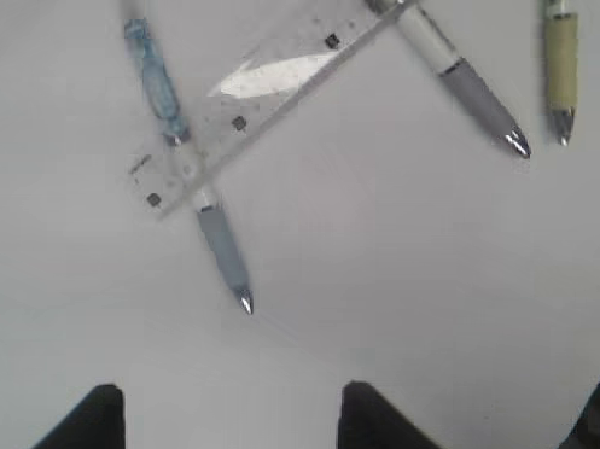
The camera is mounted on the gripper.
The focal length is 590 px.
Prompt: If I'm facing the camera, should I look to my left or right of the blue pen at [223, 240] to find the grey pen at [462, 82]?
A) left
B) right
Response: A

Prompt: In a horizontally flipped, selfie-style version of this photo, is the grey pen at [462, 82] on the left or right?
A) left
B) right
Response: A

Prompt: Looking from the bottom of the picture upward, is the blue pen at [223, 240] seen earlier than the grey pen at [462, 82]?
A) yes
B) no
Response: A

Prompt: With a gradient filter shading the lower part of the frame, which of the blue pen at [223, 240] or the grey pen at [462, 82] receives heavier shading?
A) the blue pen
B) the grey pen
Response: A

